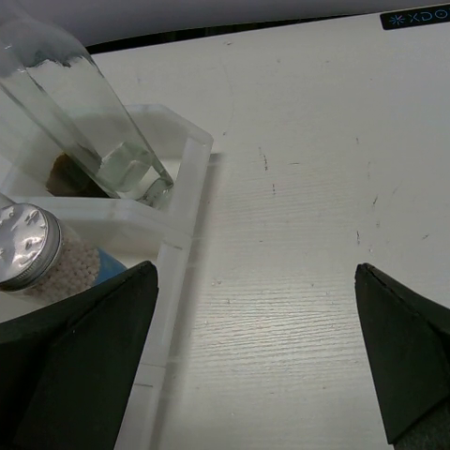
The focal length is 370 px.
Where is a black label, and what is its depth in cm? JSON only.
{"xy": [446, 14], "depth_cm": 47.8}
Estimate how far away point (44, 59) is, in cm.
24.3
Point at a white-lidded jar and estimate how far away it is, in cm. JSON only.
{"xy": [28, 255], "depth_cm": 22.6}
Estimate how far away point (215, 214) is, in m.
0.397
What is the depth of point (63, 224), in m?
0.251
